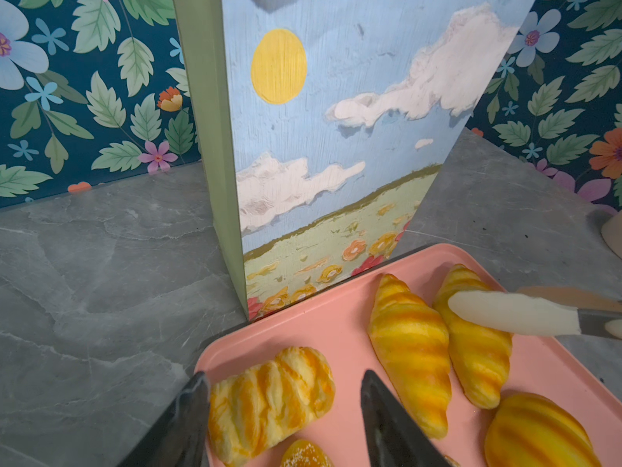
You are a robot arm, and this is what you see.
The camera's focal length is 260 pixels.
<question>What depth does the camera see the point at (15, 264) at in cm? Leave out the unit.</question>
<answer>28.8</answer>
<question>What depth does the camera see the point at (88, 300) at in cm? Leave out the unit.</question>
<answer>27.6</answer>
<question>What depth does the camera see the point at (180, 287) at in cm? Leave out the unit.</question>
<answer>30.5</answer>
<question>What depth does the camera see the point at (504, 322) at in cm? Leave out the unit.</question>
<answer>25.4</answer>
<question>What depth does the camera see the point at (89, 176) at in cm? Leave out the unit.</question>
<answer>39.9</answer>
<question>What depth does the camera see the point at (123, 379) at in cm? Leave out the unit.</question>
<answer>23.6</answer>
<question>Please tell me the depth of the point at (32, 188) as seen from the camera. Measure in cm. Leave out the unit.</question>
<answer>36.3</answer>
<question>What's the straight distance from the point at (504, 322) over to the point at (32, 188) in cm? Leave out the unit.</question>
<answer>63.1</answer>
